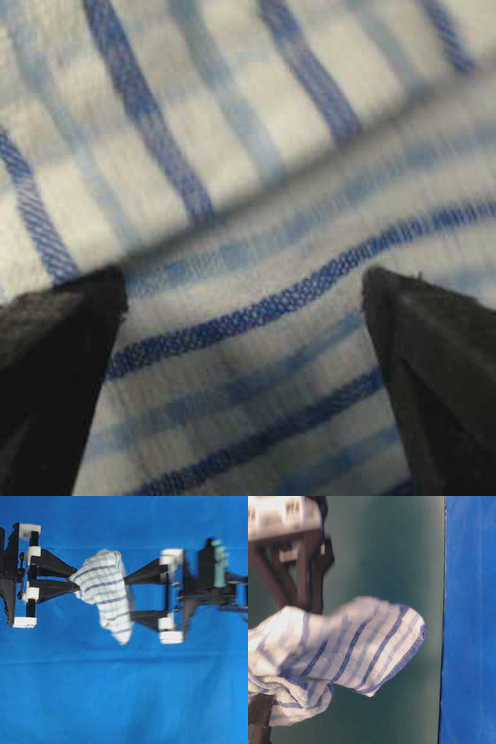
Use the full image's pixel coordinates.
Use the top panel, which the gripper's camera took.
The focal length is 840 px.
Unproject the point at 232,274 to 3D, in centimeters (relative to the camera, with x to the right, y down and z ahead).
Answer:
(-0.3, 0.5, 14.7)

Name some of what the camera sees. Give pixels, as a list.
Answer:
- striped cloth [221, 122]

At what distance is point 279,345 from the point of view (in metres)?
0.150

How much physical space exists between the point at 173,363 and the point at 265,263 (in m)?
0.024

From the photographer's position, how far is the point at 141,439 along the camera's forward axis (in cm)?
14.7

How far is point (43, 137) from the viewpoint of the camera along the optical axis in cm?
14.1

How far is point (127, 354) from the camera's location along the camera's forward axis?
14.9cm

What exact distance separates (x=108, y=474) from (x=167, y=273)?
0.037 m

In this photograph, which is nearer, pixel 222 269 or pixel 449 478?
pixel 449 478

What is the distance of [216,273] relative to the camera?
14.7cm

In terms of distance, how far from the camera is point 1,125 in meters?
0.140

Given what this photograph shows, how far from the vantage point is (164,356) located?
14.6cm

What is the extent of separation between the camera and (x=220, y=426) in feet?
0.494

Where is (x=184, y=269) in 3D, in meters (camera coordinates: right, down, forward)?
(-0.011, 0.004, 0.146)

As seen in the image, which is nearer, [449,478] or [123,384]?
[449,478]
